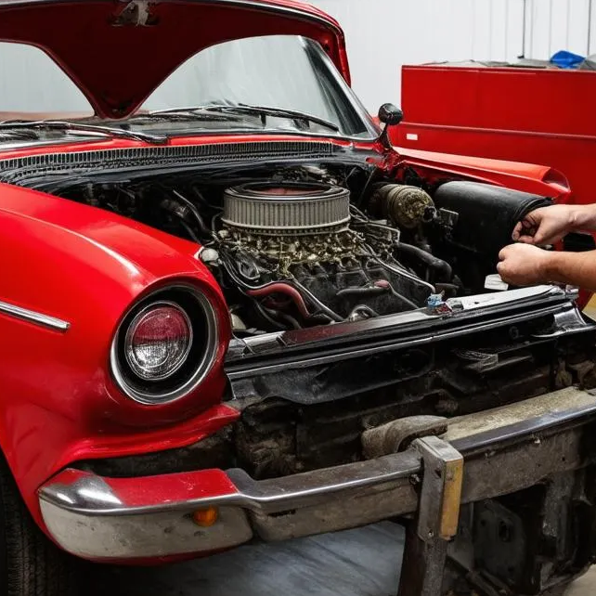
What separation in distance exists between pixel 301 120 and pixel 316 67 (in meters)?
0.27

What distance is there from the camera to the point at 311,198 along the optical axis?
2926 mm

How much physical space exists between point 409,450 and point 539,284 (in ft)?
2.89

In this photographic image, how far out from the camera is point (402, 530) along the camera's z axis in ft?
11.5

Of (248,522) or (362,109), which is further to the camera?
(362,109)

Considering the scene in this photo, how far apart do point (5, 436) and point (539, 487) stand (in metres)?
1.23

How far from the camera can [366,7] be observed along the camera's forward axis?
1211cm

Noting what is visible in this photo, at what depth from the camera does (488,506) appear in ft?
9.09

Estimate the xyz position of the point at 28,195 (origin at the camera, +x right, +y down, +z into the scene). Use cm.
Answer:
(-63, -24, 256)

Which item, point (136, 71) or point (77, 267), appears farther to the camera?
point (136, 71)

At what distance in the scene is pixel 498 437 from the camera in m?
2.32

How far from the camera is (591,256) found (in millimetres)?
2237

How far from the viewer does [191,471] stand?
2.26 m

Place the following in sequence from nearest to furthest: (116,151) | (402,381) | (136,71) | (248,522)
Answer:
1. (248,522)
2. (402,381)
3. (116,151)
4. (136,71)

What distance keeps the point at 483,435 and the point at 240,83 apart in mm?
1958

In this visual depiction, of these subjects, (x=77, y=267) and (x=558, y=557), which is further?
(x=558, y=557)

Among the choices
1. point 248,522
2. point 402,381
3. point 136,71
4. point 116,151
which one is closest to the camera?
point 248,522

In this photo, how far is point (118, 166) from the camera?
10.1 ft

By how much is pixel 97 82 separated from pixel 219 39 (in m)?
0.45

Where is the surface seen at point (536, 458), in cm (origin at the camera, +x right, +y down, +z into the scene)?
(53, 36, 242)

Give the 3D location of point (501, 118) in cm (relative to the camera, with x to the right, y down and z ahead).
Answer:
(148, -131, 785)

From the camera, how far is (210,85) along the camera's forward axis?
3.91 m

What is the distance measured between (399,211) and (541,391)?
72 centimetres
